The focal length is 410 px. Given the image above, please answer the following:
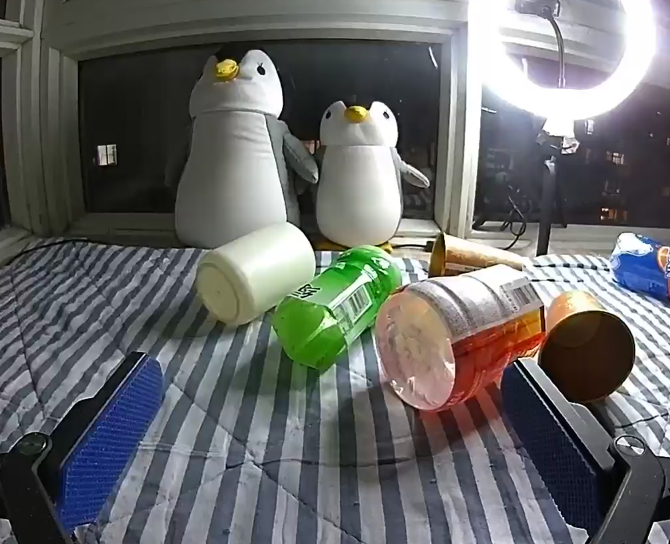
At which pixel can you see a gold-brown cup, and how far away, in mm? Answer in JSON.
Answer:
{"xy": [589, 348], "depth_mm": 273}

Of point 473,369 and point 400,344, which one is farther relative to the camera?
point 400,344

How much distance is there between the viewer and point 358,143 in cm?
52.4

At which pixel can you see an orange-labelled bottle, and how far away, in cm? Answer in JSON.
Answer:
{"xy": [458, 344], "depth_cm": 22.3}

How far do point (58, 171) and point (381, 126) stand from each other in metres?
0.57

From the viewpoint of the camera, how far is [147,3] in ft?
1.60

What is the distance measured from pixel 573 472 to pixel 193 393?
25.4 centimetres

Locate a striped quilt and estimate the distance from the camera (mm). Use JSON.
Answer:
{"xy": [304, 482], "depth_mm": 205}

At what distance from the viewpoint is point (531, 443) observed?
8.9 cm

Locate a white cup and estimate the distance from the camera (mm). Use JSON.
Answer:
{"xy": [257, 272], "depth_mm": 348}

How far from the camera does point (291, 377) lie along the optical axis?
29.7 cm

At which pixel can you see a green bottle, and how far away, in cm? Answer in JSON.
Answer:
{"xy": [338, 308], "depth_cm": 29.0}

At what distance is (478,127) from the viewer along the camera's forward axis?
0.58m

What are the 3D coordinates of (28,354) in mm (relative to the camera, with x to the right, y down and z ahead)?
(-263, 78, 279)

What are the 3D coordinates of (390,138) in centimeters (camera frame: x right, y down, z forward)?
(7.6, -17.9, 53.4)

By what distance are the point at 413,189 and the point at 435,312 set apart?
1.511ft

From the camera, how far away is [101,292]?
1.326 ft

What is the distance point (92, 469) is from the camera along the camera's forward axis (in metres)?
0.07

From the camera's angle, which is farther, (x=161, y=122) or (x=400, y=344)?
(x=161, y=122)

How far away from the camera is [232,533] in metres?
0.17

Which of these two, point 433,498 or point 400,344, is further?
point 400,344

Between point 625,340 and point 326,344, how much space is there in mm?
218
